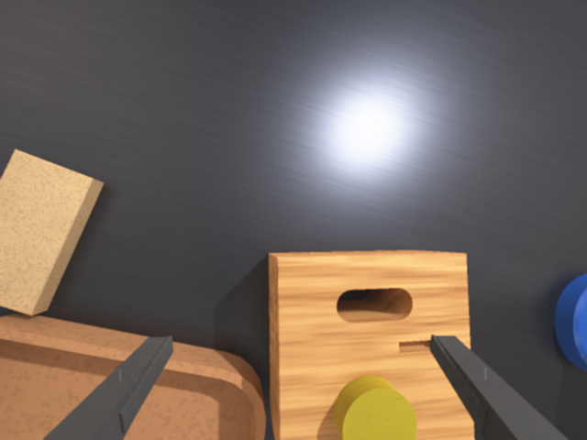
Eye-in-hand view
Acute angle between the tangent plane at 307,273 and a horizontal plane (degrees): 0
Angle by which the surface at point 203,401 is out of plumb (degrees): 90
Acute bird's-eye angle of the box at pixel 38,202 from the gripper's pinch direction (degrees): 69
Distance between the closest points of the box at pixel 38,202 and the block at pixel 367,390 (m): 0.13
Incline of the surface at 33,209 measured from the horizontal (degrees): 0
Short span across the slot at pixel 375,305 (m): 0.02
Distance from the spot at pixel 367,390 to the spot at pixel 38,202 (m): 0.24
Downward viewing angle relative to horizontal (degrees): 81
